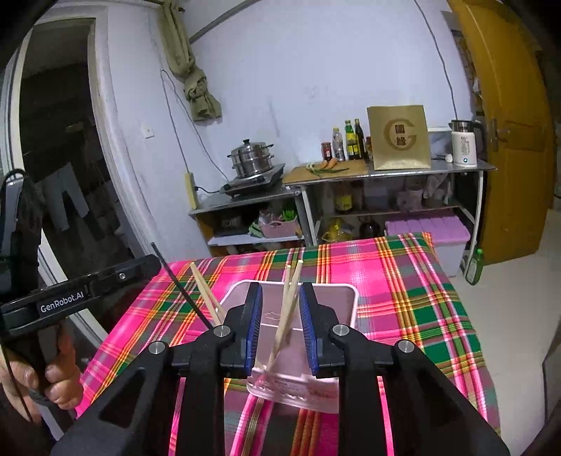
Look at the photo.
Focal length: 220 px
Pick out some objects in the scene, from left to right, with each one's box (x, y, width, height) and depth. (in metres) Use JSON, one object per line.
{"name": "wooden chopstick", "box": [190, 262, 33, 64], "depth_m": 0.210}
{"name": "pink plastic basket", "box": [221, 280, 138, 133], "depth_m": 0.167}
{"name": "pink plastic basket", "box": [259, 219, 42, 19], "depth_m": 1.227}
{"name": "wooden cutting board", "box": [282, 160, 86, 25], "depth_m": 1.138}
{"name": "clear plastic bottle", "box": [333, 127, 13, 34], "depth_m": 1.282}
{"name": "green glass bottle", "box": [345, 120, 15, 40], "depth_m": 1.259}
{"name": "gold paper bag", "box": [367, 105, 64, 65], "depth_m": 0.790}
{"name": "purple storage box", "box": [386, 211, 85, 66], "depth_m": 0.936}

